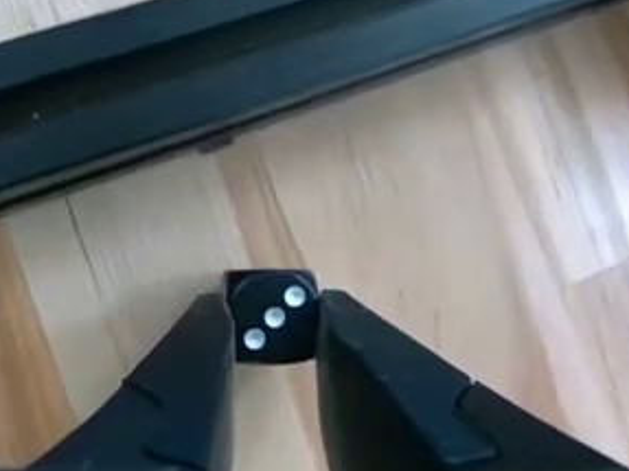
Seen from the camera, the surface at (193, 143) lies further off than the surface at (136, 406) by about 4 cm.
The surface at (314, 410) appears at a camera distance of 12 cm.
The camera's distance to the tiny black die seen at (272, 320) comes out to 10 cm.
The distance between the lens and the surface at (522, 202) is 14 cm.
The camera is separated from the surface at (321, 185) by 13 cm.
Comparing the surface at (248, 130) with the surface at (386, 342), the object at greater depth is the surface at (248, 130).
The straight-line distance between the tiny black die seen at (272, 320) and the surface at (386, 342) is 2 cm.
